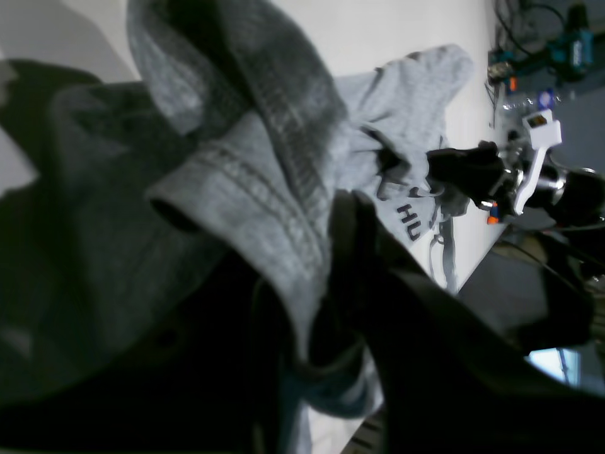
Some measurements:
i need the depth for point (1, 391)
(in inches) 4.6 in
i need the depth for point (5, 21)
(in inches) 4.7 in
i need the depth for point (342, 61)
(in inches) 10.9 in
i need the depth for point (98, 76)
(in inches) 5.4 in
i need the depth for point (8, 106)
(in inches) 4.7 in
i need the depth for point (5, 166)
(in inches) 4.7 in
